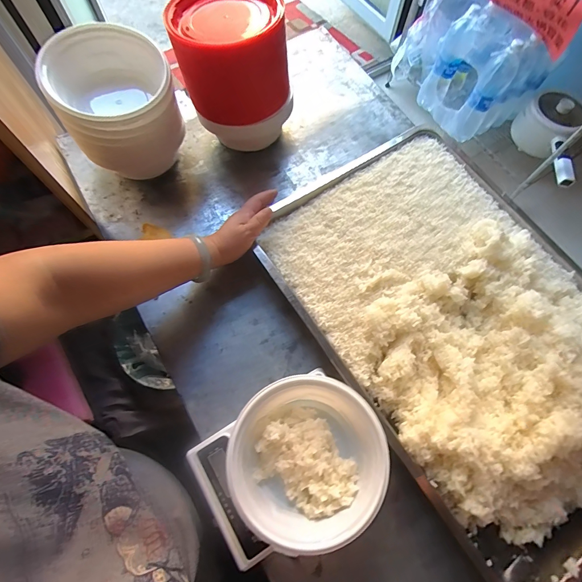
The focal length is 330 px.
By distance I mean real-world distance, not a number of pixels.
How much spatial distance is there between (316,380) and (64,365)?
1.588ft

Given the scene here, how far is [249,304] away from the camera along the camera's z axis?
1.675 ft

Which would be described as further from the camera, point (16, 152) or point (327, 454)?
point (16, 152)

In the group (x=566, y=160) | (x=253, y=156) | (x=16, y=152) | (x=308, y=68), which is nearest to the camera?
(x=16, y=152)

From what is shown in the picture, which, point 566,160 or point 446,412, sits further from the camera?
point 566,160

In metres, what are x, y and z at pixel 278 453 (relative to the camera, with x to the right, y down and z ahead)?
(-0.014, 0.185, 0.374)

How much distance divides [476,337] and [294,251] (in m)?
0.290

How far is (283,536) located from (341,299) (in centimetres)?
29.0

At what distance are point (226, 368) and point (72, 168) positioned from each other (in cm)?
45.8

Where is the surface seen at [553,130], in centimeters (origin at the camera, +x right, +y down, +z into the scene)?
(90.0, -54.9, 113.6)

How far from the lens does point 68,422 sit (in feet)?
0.892

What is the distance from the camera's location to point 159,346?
0.492 m

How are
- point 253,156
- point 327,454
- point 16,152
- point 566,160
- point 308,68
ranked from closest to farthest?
point 327,454 < point 16,152 < point 253,156 < point 308,68 < point 566,160

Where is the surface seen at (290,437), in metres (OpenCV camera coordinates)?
(-0.001, 0.167, 0.374)

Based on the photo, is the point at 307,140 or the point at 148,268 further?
the point at 307,140

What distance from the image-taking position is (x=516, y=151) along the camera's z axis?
120.7cm

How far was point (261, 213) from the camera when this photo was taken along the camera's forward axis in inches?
19.20

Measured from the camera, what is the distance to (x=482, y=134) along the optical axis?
1.211 meters

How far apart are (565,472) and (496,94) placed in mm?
1100

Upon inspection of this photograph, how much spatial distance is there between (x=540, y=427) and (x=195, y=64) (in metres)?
0.645

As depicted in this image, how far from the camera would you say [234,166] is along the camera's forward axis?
23.71 inches

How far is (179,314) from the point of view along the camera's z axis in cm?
51.1

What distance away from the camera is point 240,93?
1.748 feet
